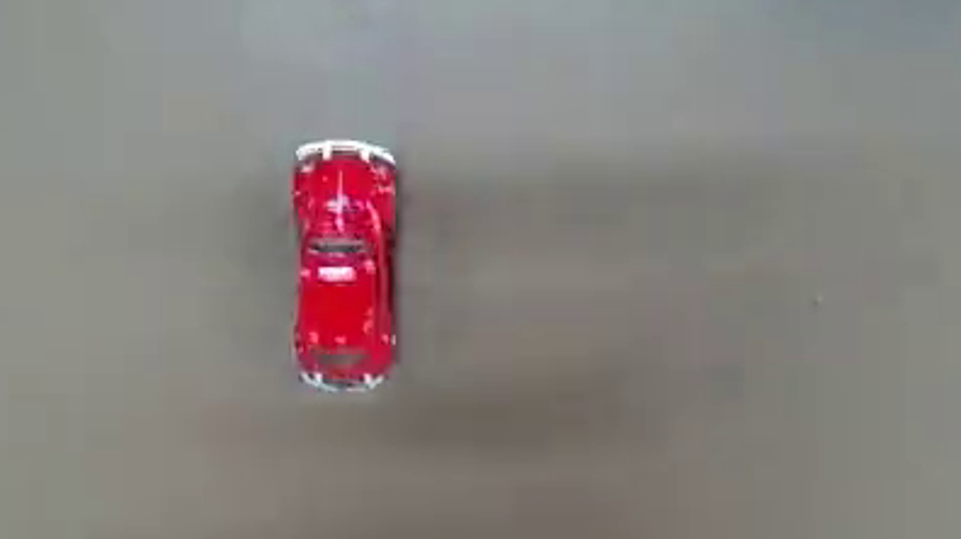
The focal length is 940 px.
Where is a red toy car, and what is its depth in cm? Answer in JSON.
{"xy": [345, 178], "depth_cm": 40.7}
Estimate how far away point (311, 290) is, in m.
0.417
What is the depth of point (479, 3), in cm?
40.0
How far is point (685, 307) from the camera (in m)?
0.446
